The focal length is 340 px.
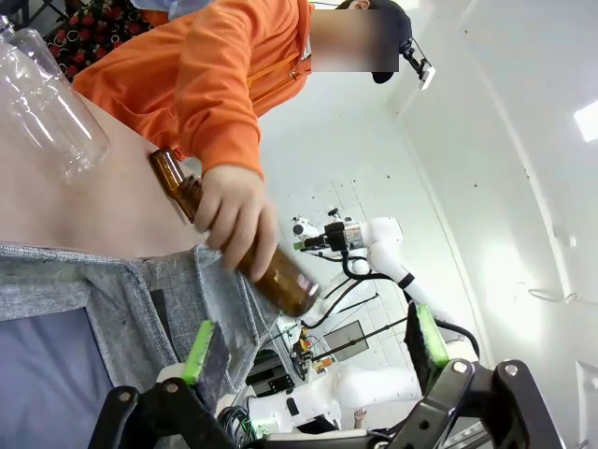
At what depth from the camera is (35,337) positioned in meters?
0.226

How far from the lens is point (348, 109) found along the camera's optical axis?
3593 millimetres

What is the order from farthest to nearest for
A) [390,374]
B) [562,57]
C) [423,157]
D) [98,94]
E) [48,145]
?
[423,157] → [562,57] → [390,374] → [98,94] → [48,145]

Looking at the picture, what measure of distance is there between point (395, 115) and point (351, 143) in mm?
632

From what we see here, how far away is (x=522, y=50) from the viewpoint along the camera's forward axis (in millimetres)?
1465

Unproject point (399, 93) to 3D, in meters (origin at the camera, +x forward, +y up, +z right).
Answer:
(3.286, 1.457, 1.053)

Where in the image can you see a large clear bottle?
(47,103)

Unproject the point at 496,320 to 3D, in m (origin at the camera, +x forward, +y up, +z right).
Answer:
(3.000, -0.927, 2.026)

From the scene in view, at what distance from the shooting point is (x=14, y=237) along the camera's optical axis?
0.801 feet

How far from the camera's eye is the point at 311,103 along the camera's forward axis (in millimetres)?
3317

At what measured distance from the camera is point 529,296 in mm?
2317

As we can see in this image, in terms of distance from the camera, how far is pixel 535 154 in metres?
1.756

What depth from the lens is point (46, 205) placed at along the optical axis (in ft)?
1.016

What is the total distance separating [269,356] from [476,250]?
7.244 feet

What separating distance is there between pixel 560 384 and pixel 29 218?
3377 millimetres

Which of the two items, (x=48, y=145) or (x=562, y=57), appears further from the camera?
(x=562, y=57)

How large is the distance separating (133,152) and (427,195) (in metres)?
3.422

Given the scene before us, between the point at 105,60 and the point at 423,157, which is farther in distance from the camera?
the point at 423,157
